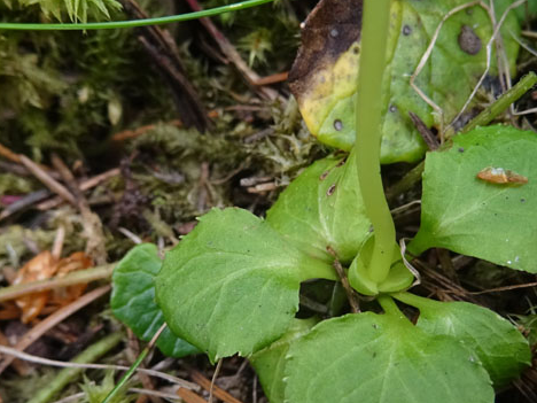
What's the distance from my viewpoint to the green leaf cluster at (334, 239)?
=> Close to 5.4 in.
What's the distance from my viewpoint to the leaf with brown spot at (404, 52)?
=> Close to 5.9 in.
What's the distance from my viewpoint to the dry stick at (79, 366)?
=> Close to 5.9 in.
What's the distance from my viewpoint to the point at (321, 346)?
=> Close to 4.9 in.
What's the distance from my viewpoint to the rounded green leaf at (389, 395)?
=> Close to 4.7 in.
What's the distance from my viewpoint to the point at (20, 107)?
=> Close to 6.4 in.
